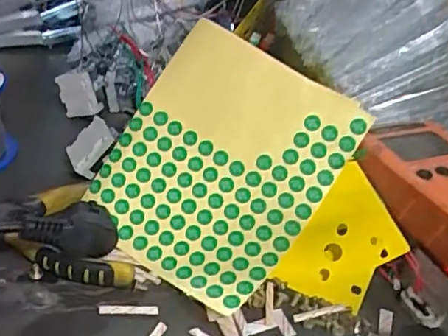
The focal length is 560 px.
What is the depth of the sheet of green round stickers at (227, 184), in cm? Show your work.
Edge pixels: (290, 67), (152, 272)
Actual span ≈ 15.5 cm
Span in pixels = √((290 - 152)² + (272 - 67)²) = 247 px
Distance from the camera = focal length · actual span / span in pixels = 560 · 15.5 / 247 = 35.1 cm
